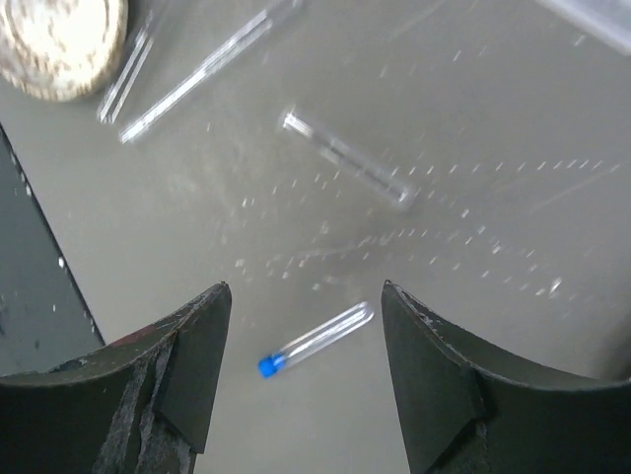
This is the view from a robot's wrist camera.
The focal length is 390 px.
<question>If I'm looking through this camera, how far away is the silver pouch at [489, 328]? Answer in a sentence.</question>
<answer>I can't answer that: there isn't a silver pouch in the photo.</answer>
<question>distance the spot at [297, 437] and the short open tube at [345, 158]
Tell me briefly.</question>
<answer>Roughly 20.4 centimeters in a straight line.</answer>
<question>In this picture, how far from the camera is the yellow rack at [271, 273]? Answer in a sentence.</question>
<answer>I can't answer that: there isn't a yellow rack in the photo.</answer>
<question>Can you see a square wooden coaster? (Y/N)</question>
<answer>N</answer>
